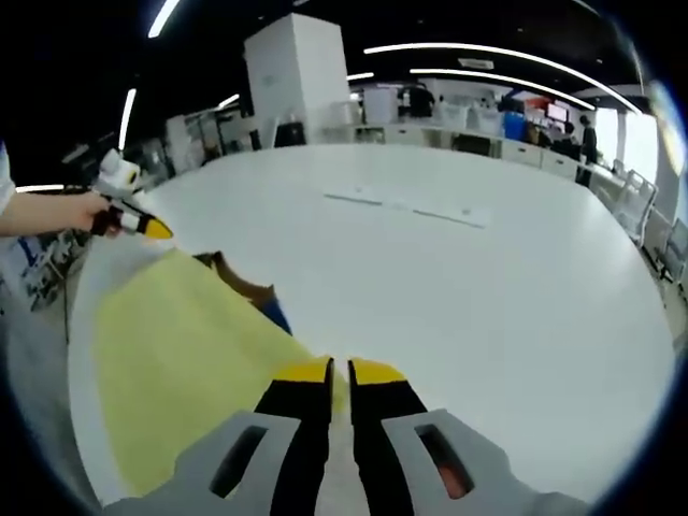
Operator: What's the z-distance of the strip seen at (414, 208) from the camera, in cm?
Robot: It's about 33.8 centimetres away.
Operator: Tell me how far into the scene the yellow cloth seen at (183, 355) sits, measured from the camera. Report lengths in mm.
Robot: Close to 152 millimetres.
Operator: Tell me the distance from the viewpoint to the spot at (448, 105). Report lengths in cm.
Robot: About 157.9 centimetres from the camera.
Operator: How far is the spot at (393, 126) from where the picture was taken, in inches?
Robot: Looks like 77.2 inches.
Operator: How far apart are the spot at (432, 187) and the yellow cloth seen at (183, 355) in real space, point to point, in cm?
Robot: It comes to 46.9 centimetres.
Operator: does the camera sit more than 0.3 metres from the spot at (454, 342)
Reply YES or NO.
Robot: NO
